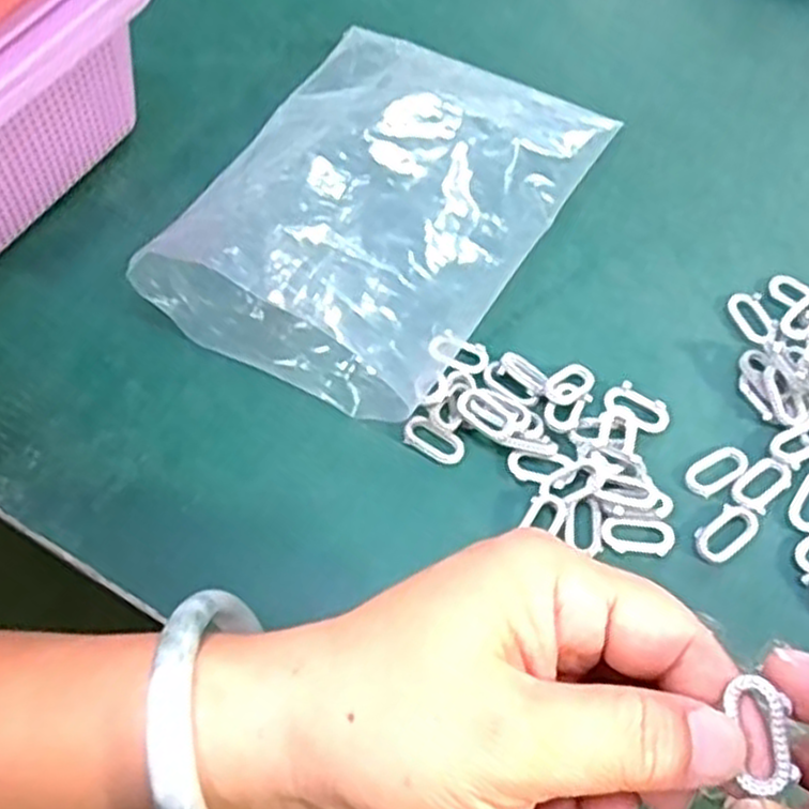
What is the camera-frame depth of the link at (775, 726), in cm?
18.6
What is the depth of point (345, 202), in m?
0.334
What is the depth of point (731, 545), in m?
0.294
